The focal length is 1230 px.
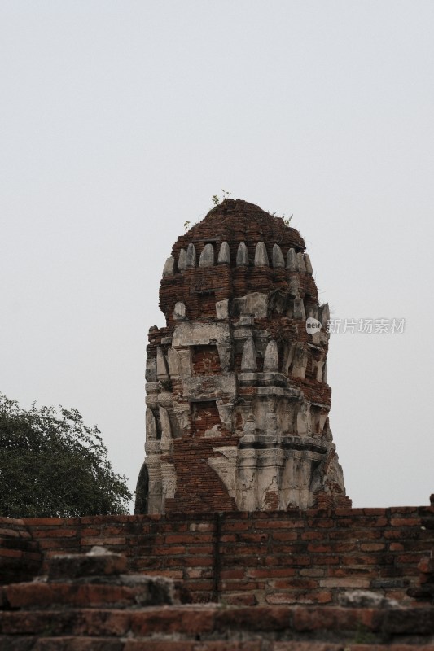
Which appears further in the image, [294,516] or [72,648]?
[294,516]

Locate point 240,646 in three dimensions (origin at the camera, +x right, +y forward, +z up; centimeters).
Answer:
(10, 521, -136)

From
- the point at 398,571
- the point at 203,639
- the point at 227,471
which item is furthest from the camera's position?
the point at 227,471

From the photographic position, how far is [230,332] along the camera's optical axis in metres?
28.2

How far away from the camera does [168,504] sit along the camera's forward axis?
2761cm

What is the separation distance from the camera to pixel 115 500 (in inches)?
1325

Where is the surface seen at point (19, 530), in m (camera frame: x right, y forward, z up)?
(-1.63, 10.09, -1.69)

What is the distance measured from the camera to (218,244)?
96.4 feet

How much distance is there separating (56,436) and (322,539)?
1031 inches

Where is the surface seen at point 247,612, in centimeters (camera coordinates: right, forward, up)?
(14, 537, -126)

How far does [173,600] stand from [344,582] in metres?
3.92

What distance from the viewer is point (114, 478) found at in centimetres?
3462

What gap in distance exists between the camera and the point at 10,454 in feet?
111

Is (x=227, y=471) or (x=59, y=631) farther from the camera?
(x=227, y=471)

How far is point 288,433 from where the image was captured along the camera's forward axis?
2822cm

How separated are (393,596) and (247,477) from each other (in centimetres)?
1809

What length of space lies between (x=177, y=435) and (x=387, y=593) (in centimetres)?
1927

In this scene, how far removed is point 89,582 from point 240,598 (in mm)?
4142

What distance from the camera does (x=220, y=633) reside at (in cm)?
536

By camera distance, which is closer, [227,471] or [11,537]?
[11,537]

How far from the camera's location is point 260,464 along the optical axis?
2745cm

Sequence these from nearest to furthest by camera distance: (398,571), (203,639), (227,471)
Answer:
(203,639) → (398,571) → (227,471)

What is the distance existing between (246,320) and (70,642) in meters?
22.9
